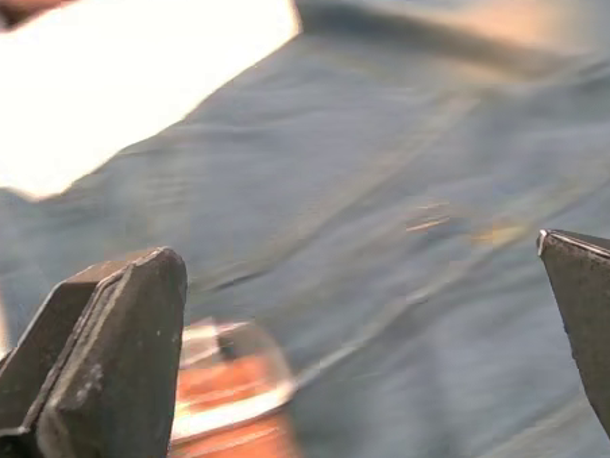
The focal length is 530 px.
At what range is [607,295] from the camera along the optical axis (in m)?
0.078

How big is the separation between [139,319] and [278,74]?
313 mm

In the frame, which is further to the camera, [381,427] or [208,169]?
[208,169]

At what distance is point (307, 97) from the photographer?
0.333 meters

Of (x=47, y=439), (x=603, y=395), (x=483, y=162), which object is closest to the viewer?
(x=47, y=439)

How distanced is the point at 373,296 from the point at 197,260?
8.8 cm

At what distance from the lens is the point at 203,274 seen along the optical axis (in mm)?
242

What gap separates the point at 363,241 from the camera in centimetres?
23.7

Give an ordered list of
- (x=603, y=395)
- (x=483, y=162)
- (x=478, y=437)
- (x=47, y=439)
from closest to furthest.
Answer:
(x=47, y=439) → (x=603, y=395) → (x=478, y=437) → (x=483, y=162)

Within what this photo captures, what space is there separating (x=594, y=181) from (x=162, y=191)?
217 mm

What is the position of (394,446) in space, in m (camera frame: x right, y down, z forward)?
(0.030, 0.072, 0.173)

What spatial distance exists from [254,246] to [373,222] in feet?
0.187

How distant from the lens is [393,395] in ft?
0.604

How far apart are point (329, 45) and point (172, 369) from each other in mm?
330

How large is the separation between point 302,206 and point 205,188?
0.196 feet

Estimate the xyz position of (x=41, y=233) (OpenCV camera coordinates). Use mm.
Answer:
(-149, 2, 298)

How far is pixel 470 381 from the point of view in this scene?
0.181 metres

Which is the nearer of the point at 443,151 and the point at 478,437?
the point at 478,437

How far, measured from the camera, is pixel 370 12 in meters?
0.376

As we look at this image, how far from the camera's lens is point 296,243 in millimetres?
245

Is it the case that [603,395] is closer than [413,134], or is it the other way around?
[603,395]

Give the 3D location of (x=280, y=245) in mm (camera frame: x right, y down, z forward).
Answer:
(-12, 7, 246)

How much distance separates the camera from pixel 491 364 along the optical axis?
182mm
